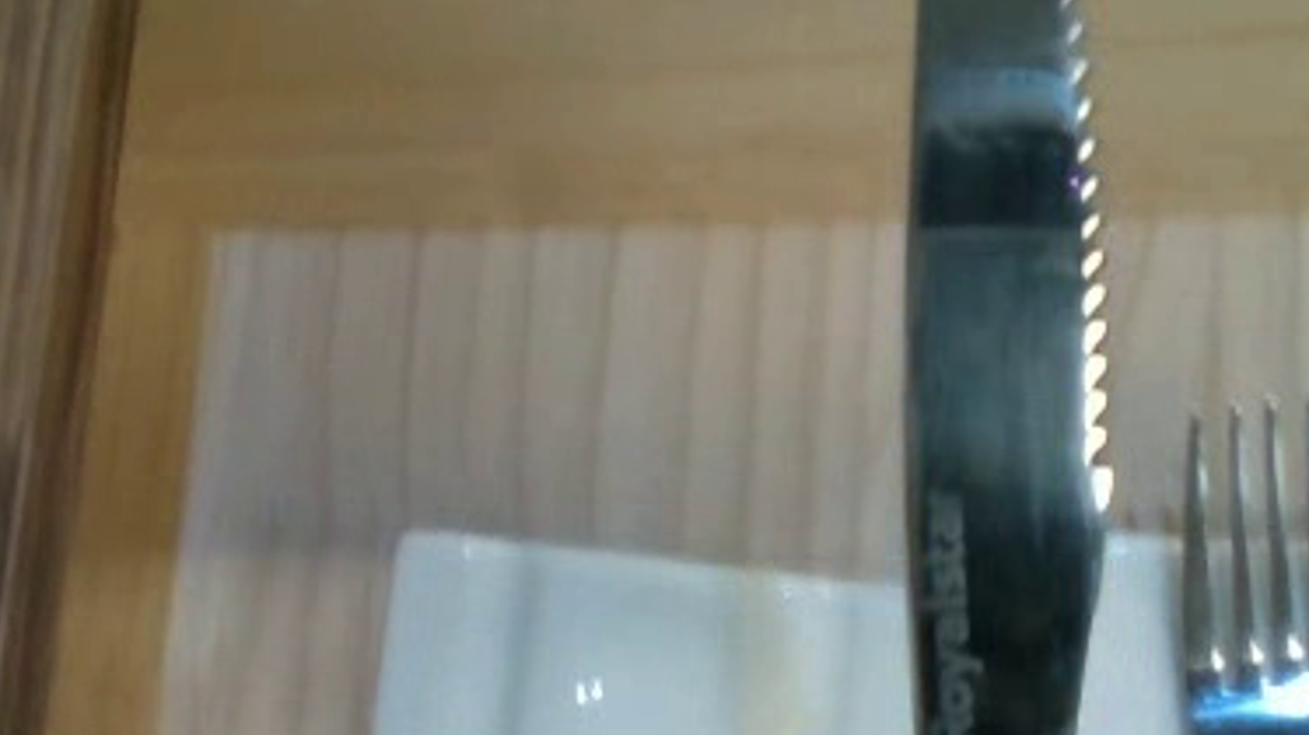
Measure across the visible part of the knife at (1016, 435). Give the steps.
True size: about 1.4 cm
Edge pixels: (908, 435), (1104, 435)
Apparent size = 1104 - 908 = 196 px
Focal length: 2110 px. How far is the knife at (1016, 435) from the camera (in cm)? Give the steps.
Depth = focal length * true size / apparent size = 2110 * 1.4 / 196 = 15.1 cm
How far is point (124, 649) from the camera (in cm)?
41.8
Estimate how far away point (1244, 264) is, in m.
0.392
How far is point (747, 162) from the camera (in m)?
0.389
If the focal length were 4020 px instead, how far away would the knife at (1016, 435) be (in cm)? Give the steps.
Depth = focal length * true size / apparent size = 4020 * 1.4 / 196 = 28.7 cm
